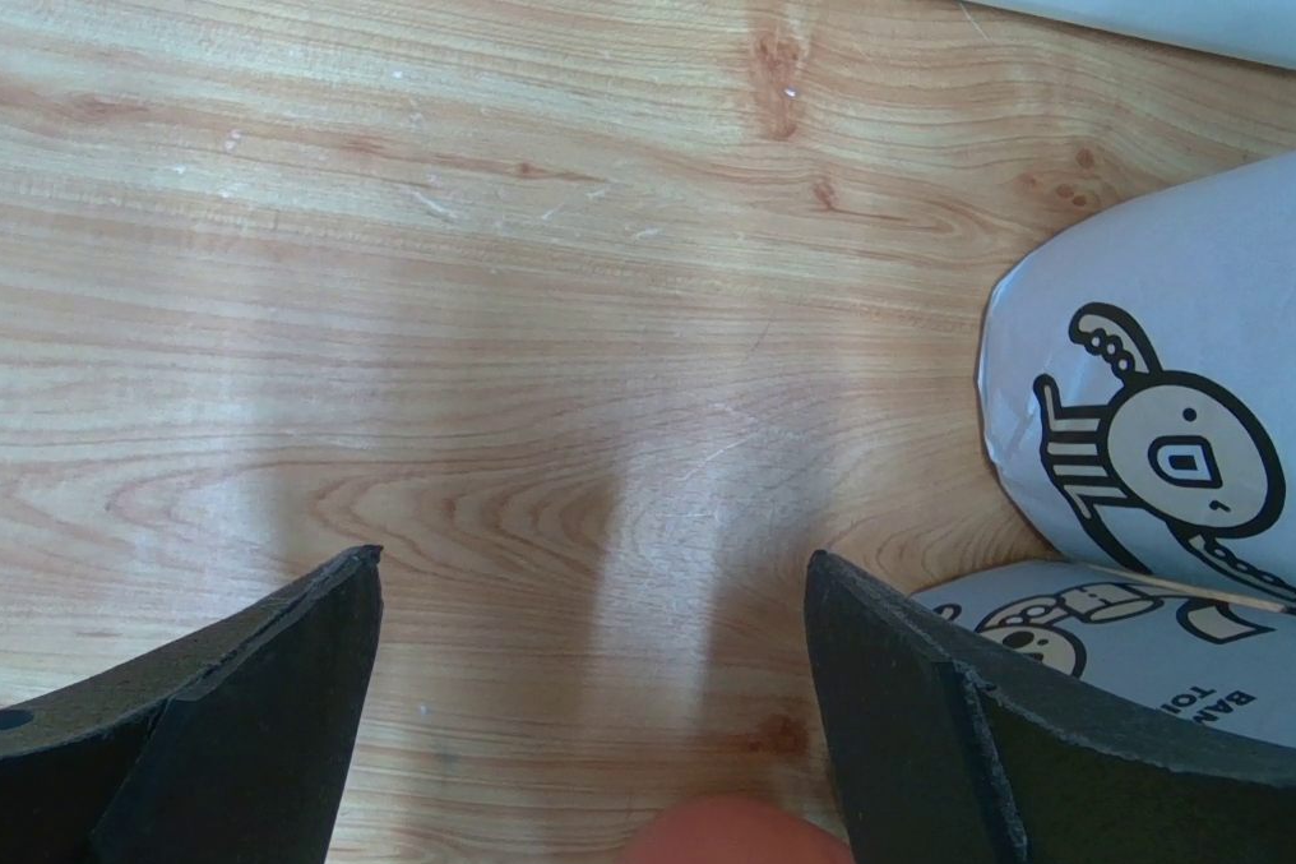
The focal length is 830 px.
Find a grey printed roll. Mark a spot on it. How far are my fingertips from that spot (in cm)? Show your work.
Where the fingertips would meet: pixel (591, 573), depth ≈ 14.9 cm
Grey printed roll: pixel (1188, 380), depth ≈ 15.9 cm
Forward = object depth - fingertip depth = 15.9 - 14.9 = 1.0 cm
Right of the fingertips ≈ 11.6 cm
Down from the fingertips ≈ -3.6 cm
Distance = √(forward² + right² + down²) = √(1.0² + 11.6² + (-3.6)²) = 12.2 cm
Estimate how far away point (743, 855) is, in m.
0.19
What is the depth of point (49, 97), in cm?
17.3
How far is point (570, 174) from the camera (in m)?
0.20
